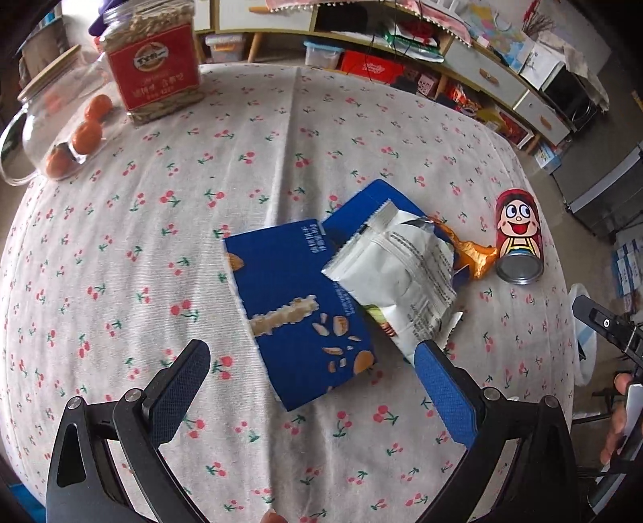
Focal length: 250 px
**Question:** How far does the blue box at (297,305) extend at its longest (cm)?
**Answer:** 8.5

